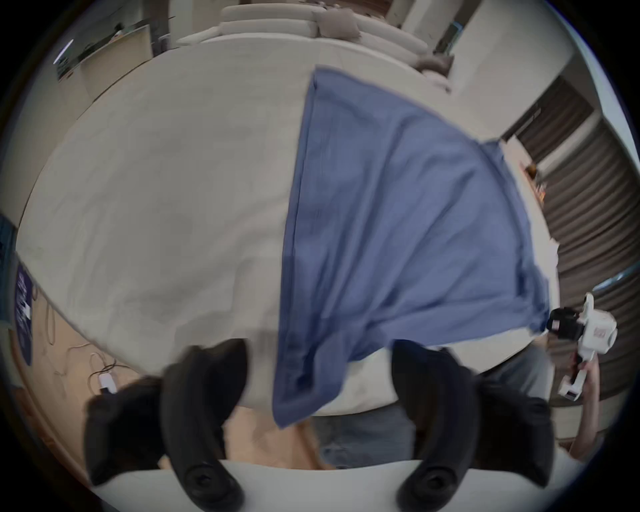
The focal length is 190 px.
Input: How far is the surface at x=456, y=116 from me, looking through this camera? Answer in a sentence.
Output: The picture puts the surface at x=456, y=116 at a depth of 421 millimetres.
